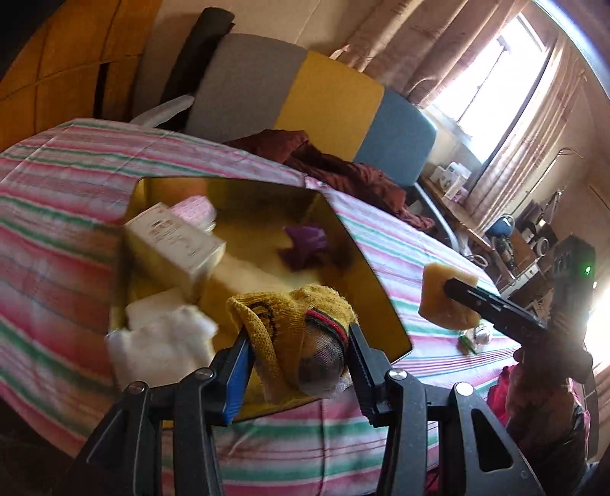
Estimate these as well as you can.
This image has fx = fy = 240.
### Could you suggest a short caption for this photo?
A gripper holds a bundled yellow cloth above a table with a striped tablecloth.

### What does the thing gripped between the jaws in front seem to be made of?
It seems to be made of soft knitted or woven fabric.

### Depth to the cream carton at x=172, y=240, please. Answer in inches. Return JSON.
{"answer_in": 7.5}

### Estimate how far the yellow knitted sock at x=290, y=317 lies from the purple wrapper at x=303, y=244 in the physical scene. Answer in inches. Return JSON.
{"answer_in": 8.0}

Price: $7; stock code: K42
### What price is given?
The price given is $7.

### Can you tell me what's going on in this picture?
A black gripper is holding a yellow fabric item over a gold-coloured container of small things on a striped tablecloth, while a second gripper on the right holds a yellowish, sponge-like block near a chair and a bright window.

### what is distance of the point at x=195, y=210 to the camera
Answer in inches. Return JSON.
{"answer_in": 10.1}

